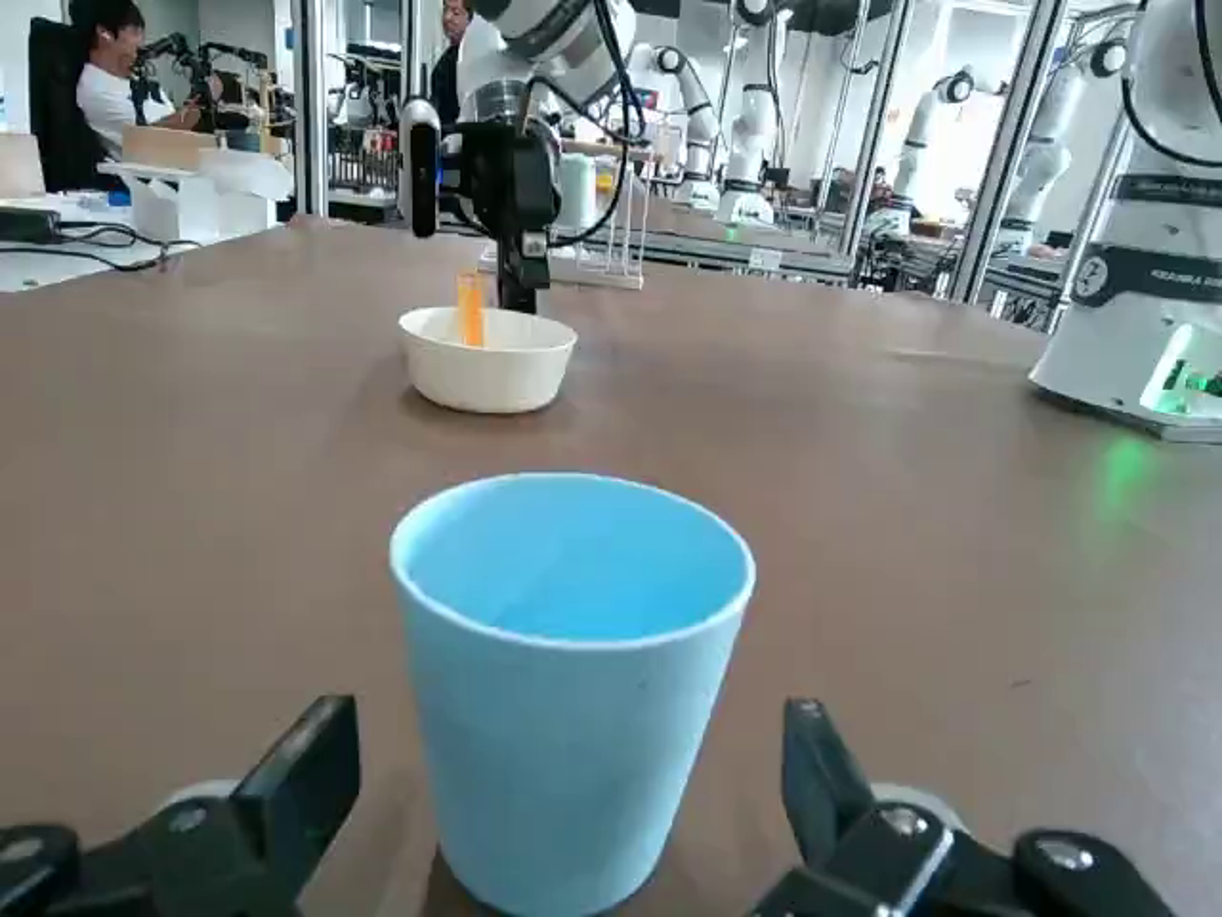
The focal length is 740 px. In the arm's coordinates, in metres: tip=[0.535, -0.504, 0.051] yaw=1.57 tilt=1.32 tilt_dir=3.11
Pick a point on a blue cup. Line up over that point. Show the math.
Blue cup: pixel (573, 709)
Where the gripper would land: (554, 892)
Offset right in the image ≈ 0.000 m
Offset up in the image ≈ -0.018 m (measured in the arm's xy plane; from this camera angle, the point appears above the landing spot)
Image right, in the arm's axes = (cos(yaw), sin(yaw)) = (cos(1.57), sin(1.57)) = (0.001, 1.000)
Image up, in the arm's axes = (-sin(yaw), cos(yaw)) = (-1.000, 0.001)
Move = offset right * image right + offset up * image up = 0.000 * (0.001, 1.000) + (-0.018) * (-1.000, 0.001) = (0.018, 0.000) m
New position = tip + move = (0.535, -0.504) + (0.018, 0.000) = (0.553, -0.504) m
Length of the move = sqrt(0.018^2 + 0.000^2) = 0.018 m
Lined up before the move (within 0.02 m)? 0.018 < 0.02, so yes
